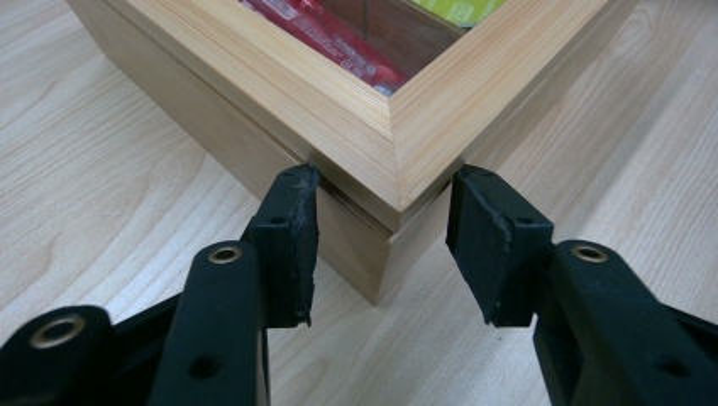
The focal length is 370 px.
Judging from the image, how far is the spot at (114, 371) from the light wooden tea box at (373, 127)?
7.1 centimeters.

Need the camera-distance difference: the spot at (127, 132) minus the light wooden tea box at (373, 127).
11.1 centimeters.

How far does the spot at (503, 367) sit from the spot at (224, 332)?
13.2 centimeters.

